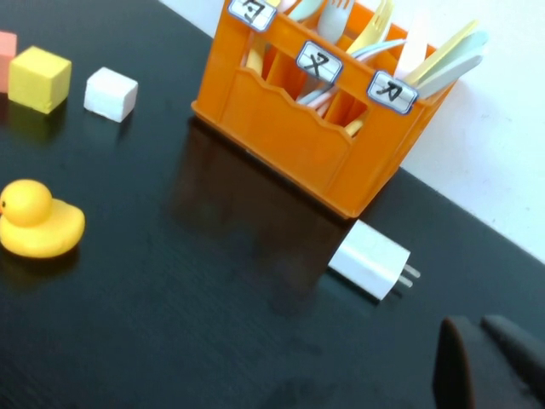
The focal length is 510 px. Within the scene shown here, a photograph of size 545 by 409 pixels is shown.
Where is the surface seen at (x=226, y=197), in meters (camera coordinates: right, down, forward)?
(-0.037, -0.016, 0.436)

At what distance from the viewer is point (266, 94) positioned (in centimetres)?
45.6

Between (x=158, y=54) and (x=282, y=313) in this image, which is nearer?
(x=282, y=313)

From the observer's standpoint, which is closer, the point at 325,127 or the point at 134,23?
the point at 325,127

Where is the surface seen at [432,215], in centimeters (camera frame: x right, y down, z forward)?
(16.7, -0.1, 53.8)

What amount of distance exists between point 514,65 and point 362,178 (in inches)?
7.55

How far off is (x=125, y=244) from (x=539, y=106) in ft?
1.32

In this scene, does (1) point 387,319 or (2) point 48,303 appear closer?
(2) point 48,303

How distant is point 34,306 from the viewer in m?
0.30

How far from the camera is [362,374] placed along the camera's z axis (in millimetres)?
358

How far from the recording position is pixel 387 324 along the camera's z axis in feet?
1.32

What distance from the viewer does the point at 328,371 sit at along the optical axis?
34.8cm

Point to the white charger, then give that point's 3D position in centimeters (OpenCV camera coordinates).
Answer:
(371, 259), at (7.9, 3.4, 40.4)

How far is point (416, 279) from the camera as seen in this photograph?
1.483 feet

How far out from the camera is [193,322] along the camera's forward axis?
13.21 inches

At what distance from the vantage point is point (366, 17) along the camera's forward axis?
0.52m

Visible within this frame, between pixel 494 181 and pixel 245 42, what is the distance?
299 millimetres

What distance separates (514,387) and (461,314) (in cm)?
38.0
